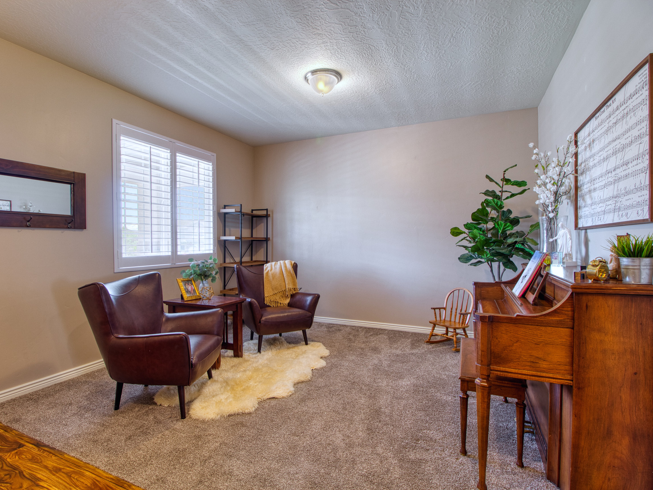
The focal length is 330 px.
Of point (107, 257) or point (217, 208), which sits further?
point (217, 208)

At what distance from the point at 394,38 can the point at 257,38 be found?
1.07 metres

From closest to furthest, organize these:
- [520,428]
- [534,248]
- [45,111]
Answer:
[520,428]
[45,111]
[534,248]

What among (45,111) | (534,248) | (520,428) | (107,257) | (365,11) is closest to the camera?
(520,428)

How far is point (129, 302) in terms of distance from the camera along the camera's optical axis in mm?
2654

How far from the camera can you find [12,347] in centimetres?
258

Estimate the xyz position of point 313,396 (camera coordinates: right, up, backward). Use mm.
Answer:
(-107, -1215, -2672)

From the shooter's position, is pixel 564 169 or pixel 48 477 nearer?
pixel 48 477

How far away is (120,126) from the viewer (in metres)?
3.38

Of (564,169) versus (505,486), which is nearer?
(505,486)

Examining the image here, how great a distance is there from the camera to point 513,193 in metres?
3.98

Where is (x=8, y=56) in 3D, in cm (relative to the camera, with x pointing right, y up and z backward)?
(-254, 150, -255)

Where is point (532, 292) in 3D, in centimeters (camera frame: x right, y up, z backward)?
(126, -29, -211)

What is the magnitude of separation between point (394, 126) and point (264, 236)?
8.64 ft

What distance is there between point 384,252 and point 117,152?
3.47 meters

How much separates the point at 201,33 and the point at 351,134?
110 inches

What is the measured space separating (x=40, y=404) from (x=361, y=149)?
4.53m

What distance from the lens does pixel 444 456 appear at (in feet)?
6.45

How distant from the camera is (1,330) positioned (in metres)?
2.52

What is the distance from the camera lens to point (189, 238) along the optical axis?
427 cm

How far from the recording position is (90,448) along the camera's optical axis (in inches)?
76.6

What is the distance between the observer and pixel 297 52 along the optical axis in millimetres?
2810

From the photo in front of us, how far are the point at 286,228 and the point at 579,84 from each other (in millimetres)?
3985
